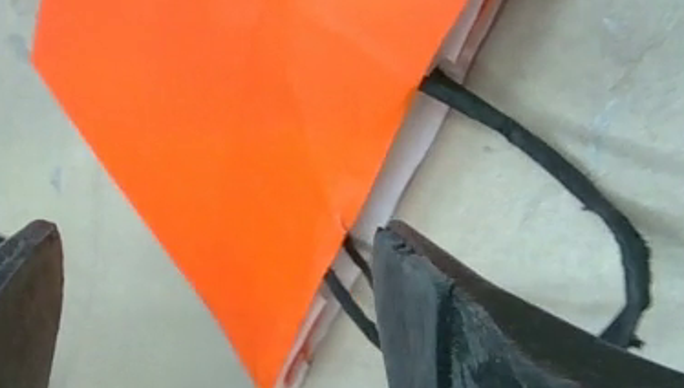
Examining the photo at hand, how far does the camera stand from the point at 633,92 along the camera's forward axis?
8.94 inches

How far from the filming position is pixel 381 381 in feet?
0.984

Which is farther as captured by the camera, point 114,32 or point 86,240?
point 86,240

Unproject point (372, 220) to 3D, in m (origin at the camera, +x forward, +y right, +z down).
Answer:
(0.295, 0.010, 0.009)

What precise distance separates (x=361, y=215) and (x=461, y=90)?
67 mm

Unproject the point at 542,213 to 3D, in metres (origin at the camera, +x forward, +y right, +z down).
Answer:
(0.249, 0.059, 0.005)

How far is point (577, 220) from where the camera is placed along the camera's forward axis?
243mm

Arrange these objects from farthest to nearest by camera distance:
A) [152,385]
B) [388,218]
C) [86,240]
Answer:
[86,240], [152,385], [388,218]

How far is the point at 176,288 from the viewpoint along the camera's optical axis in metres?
0.386

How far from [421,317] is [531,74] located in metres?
0.147

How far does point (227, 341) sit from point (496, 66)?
0.593 feet

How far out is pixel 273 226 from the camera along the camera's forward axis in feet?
1.000

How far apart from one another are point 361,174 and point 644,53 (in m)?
0.092

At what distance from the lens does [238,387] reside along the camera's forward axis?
35.9cm

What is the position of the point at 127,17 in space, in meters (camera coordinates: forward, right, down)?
(0.365, -0.103, -0.084)

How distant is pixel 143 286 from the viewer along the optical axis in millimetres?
407

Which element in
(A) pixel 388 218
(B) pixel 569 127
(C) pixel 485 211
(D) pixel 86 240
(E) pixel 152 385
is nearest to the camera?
(B) pixel 569 127

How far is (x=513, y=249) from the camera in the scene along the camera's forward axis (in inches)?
10.12

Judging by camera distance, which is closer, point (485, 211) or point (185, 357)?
point (485, 211)

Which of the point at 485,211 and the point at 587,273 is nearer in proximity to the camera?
the point at 587,273

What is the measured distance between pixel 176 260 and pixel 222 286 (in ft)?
0.116

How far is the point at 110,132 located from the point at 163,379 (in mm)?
128

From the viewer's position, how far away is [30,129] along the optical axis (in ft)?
1.594
